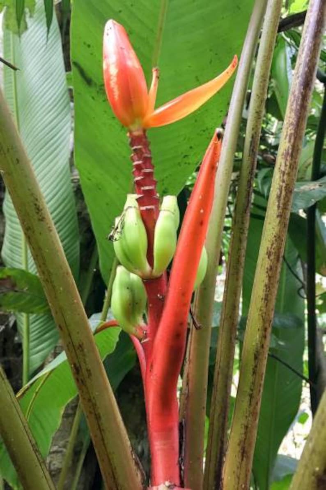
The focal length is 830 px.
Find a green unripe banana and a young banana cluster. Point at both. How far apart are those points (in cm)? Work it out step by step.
Green unripe banana: pixel (132, 239), depth ≈ 67.8 cm
Young banana cluster: pixel (138, 261), depth ≈ 68.5 cm
Offset across the image ≈ 1.8 cm
Depth offset = 68.5 - 67.8 = 0.7 cm
Straight-line distance = sqrt(offset across the image^2 + depth offset^2) = sqrt(1.8^2 + 0.7^2) = 1.9 cm
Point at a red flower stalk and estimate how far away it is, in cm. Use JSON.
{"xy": [189, 243], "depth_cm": 66.1}
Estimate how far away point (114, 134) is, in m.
0.95
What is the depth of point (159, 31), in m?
0.92
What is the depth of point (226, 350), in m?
0.77
